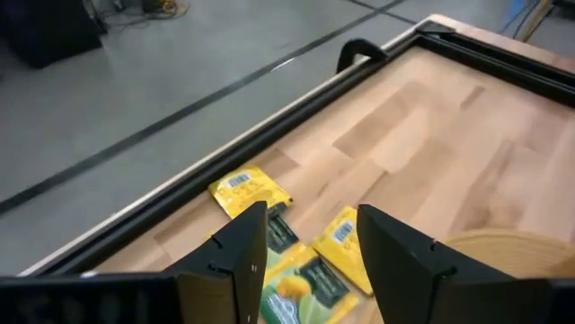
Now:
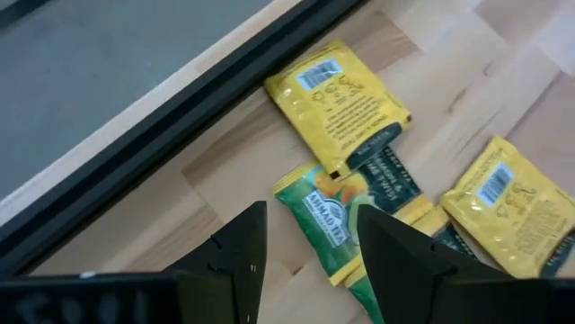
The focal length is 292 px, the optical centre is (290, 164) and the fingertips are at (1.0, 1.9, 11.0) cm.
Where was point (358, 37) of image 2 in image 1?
[264, 162]
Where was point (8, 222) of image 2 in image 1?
[46, 263]
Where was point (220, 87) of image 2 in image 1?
[182, 186]
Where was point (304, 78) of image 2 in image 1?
[229, 182]
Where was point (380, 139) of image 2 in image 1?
[273, 211]
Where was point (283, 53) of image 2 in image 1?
[219, 169]
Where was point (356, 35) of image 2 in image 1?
[262, 161]
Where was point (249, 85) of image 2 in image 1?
[198, 187]
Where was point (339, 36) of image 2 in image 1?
[252, 162]
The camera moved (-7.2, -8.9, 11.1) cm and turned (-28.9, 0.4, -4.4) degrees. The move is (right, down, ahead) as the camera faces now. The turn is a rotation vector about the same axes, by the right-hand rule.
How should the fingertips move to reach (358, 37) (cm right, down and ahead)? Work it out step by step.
Same point in image 1: (264, 162)
Lens distortion: small
Without the rotation = (264, 162) rotated by (28.9, -0.4, 4.4) degrees = (264, -2)
Shift in x = 264 - 358 = -94 px
Pixels from centre = 264 - 290 = -26 px
Depth = (focal length * move right - pixels from centre * move ahead) / shift = (292 * (-7.2) - (-26) * 11.1) / (-94) = (-2102.4 - (-288.6)) / (-94) = -1813.8 / (-94) = 19.3 cm
Right of the camera = (x - centre x) * depth / focal length = (358 - 290) * 19.3 / 292 = 4.5 cm
Down from the camera = (y - centre y) * depth / focal length = (37 - 164) * 19.3 / 292 = -8.4 cm
Offset = (right, down, depth) - fingertips = (4.5, -8.4, 19.3) - (1.0, 1.9, 11.0) = (3.5, -10.3, 8.3) cm
Would closing now pinch that exact spot? no
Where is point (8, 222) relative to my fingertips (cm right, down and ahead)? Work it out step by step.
Same point in image 1: (46, 263)
Lens distortion: small
Without the rotation = (46, 263) rotated by (28.9, -0.4, 4.4) degrees = (47, 93)
Shift in y = 93 - 222 = -129 px
Pixels from centre = 93 - 164 = -71 px
Depth = (focal length * move down - pixels from centre * move ahead) / shift = (292 * (-8.9) - (-71) * 11.1) / (-129) = (-2598.8 - (-788.1)) / (-129) = -1810.7 / (-129) = 14.0 cm
Right of the camera ≈ -13.7 cm
Down from the camera ≈ 2.8 cm
Offset = (right, down, depth) - fingertips = (-13.7, 2.8, 14.0) - (1.0, 1.9, 11.0) = (-14.7, 0.9, 3.0) cm
Would closing now pinch that exact spot? no
